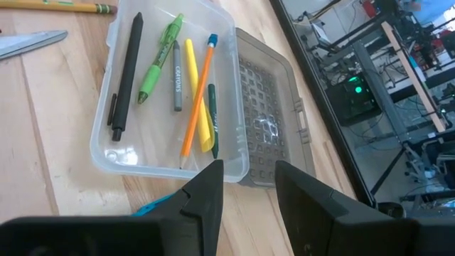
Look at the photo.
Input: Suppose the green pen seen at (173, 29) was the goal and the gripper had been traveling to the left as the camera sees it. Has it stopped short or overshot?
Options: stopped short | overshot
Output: stopped short
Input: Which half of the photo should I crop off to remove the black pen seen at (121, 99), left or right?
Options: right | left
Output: left
